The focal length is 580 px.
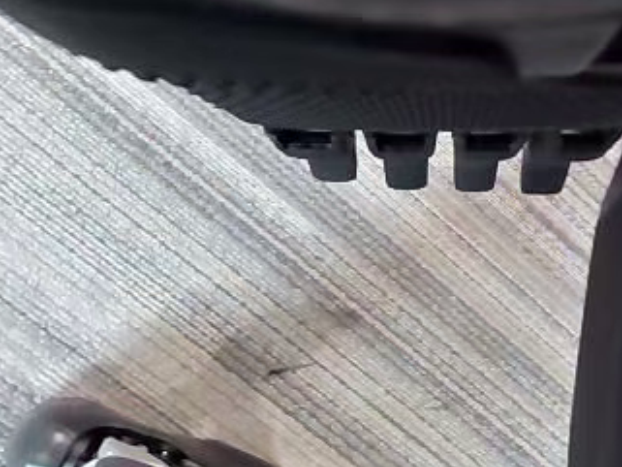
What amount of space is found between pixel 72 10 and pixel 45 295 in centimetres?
39.6

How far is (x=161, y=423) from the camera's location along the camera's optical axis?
0.42 meters

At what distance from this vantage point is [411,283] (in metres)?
0.46

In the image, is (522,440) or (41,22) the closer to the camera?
(41,22)

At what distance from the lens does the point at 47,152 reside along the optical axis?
1.452ft

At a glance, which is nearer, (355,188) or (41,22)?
(41,22)

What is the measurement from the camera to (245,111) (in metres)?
0.08

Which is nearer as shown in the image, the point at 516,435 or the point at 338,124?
the point at 338,124

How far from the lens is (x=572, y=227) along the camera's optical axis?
501 millimetres

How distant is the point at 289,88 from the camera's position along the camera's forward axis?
2.74 inches

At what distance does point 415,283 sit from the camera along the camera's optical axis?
462mm

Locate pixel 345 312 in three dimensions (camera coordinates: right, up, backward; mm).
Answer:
(26, -61, -448)

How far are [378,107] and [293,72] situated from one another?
1.3cm

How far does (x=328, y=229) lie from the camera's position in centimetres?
46.0

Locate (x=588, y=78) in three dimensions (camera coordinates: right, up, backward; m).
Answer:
(0.029, 0.017, -0.057)

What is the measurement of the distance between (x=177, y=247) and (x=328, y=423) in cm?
16.6

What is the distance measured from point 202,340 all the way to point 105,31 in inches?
14.99

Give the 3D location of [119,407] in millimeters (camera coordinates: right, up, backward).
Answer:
(-121, -114, -417)

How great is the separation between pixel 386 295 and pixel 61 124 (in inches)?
10.10

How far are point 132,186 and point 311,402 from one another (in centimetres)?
19.8

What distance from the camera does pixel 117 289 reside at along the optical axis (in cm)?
43.0
